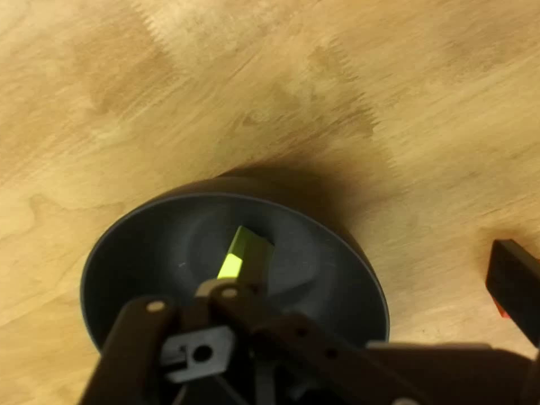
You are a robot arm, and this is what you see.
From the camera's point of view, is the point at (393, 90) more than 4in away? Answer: yes
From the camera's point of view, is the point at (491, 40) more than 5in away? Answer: yes
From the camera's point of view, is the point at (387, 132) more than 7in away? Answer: yes
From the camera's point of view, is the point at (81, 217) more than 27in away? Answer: no
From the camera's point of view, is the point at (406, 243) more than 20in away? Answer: no
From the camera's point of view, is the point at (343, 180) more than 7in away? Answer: yes
